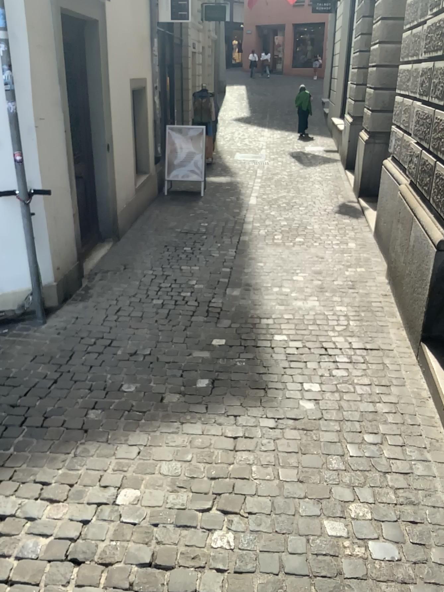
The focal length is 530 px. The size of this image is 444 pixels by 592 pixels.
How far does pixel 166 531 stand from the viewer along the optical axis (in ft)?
6.79

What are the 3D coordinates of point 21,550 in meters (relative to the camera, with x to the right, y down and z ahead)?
(-0.73, 0.93, 1.97)

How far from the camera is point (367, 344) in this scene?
3.78m

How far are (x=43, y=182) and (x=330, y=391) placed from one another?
244cm

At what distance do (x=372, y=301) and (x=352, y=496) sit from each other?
8.27 feet

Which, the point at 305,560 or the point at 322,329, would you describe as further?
the point at 322,329

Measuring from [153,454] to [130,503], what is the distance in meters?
0.35

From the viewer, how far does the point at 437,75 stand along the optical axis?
3.71 metres

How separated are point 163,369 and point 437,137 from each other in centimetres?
247

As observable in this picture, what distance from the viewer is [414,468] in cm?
248

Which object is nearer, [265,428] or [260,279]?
[265,428]

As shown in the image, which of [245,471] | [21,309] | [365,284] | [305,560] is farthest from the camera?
[365,284]

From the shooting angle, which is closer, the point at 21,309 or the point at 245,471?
the point at 245,471

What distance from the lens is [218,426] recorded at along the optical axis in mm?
2775

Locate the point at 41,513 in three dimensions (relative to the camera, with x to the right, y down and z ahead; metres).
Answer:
(-0.72, 0.86, 2.13)

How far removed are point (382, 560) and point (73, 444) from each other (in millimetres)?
1461

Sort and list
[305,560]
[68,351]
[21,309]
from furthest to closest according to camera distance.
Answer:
[21,309] > [68,351] > [305,560]

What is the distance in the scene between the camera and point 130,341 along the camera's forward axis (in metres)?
3.74

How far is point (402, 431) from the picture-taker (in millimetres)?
2753

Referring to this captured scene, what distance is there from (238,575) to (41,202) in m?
2.85

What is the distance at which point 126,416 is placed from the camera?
9.32ft

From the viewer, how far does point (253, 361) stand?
11.5 feet

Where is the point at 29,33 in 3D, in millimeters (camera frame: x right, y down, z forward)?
(-1265, -1723, 3464)
